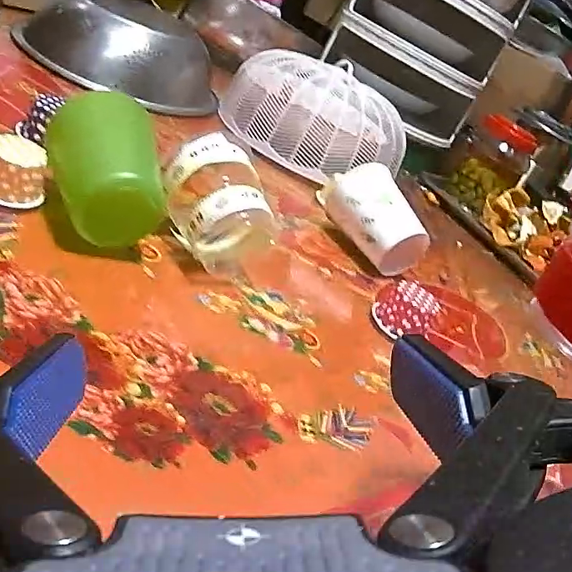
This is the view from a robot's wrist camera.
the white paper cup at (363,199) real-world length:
0.095 m
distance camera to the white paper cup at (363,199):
0.504 m
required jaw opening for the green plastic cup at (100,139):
0.061 m
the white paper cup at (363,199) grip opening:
0.058 m
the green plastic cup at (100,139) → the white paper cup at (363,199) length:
0.242 m
